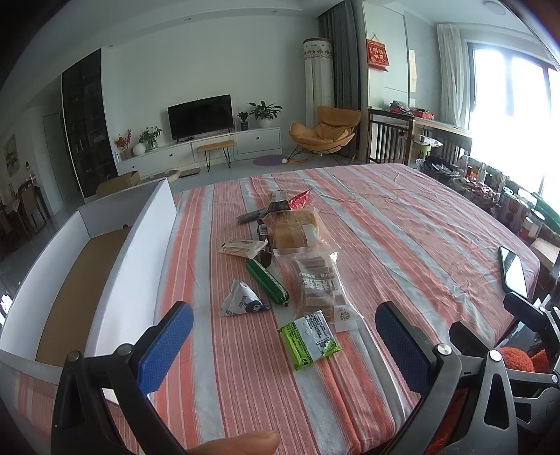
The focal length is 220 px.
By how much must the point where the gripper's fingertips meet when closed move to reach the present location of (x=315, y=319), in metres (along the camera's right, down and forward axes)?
(0.037, 0.055, 0.101)

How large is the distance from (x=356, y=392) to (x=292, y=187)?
52.9 cm

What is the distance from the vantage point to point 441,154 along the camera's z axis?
2.36 metres

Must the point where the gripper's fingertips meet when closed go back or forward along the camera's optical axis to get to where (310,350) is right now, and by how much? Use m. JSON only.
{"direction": "forward", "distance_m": 0.077}

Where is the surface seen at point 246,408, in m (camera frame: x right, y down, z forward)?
(-0.037, 0.170, 0.166)

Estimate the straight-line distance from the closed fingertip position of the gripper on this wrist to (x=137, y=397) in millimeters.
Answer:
102

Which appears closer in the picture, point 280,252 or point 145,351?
point 145,351

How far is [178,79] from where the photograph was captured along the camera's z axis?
2032 mm

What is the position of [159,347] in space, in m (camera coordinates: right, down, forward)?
(-0.051, 0.044, 0.070)

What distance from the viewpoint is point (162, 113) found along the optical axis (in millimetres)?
2231

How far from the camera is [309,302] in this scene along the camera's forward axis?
9.99 inches

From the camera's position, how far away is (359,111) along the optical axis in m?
2.09

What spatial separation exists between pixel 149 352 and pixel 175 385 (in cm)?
18.4

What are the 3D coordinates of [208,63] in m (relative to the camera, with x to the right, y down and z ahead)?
(-0.992, -2.362, 2.017)

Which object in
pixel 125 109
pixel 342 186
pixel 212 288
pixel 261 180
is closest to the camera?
pixel 212 288

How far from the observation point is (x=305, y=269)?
29.0cm

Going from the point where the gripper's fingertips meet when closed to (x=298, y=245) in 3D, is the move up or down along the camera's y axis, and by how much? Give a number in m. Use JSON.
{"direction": "up", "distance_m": 0.027}

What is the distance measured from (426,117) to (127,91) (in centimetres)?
409.1

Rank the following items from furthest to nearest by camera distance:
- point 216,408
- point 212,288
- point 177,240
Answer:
point 177,240
point 212,288
point 216,408

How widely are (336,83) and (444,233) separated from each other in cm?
279.5

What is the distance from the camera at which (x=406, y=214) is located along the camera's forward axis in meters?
0.46

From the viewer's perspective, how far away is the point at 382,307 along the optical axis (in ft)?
0.33

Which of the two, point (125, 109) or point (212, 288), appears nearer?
point (212, 288)

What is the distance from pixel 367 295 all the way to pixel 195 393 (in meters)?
0.25

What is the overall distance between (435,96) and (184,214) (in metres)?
3.82

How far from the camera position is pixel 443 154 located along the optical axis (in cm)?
231.3

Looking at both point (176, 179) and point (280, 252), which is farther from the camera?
point (176, 179)
